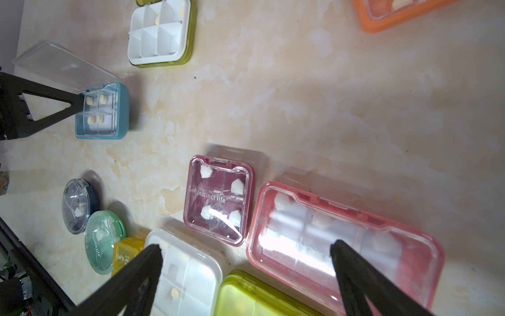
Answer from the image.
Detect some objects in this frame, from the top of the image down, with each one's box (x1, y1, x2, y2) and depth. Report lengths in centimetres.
white pill box: [128, 0, 196, 67]; 20.8 cm
white pill box: [183, 155, 254, 246]; 16.6 cm
white pill: [200, 165, 213, 179]; 17.4 cm
white pill: [231, 179, 245, 195]; 16.1 cm
white pill: [274, 192, 291, 211]; 14.8 cm
white pill: [201, 205, 211, 220]; 17.0 cm
white pill: [228, 210, 241, 228]; 15.9 cm
green round pill box: [84, 210, 127, 275]; 23.1 cm
white pill: [311, 212, 332, 230]; 14.0 cm
white pill box: [145, 229, 223, 316]; 17.2 cm
white pill: [372, 232, 400, 253]; 12.8 cm
lime green pill box: [214, 270, 322, 316]; 15.1 cm
white pill: [171, 288, 181, 301]; 17.6 cm

